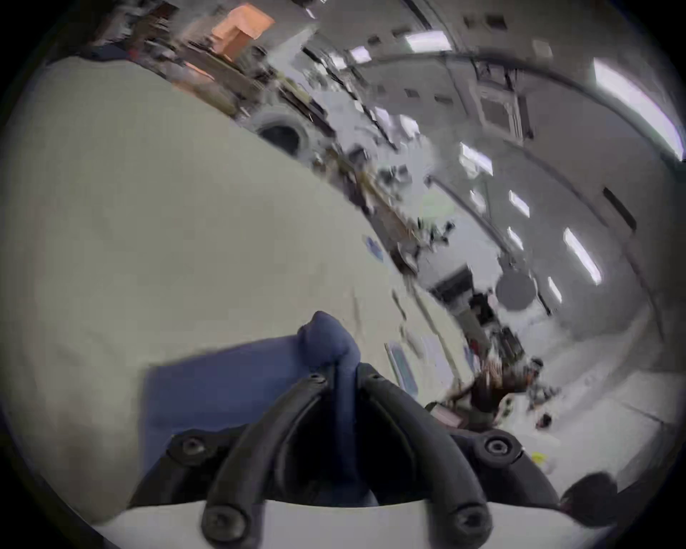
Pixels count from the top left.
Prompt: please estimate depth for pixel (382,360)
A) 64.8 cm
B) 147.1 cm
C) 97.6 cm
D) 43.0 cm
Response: D) 43.0 cm

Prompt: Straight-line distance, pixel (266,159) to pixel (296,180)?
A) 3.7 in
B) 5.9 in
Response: B) 5.9 in

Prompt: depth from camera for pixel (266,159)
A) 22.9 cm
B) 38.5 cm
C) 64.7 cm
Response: C) 64.7 cm

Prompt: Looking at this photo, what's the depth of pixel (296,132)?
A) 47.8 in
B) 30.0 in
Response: A) 47.8 in

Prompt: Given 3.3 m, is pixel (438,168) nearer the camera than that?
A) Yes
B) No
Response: B) No

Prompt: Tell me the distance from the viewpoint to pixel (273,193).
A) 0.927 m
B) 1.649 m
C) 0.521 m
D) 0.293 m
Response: C) 0.521 m

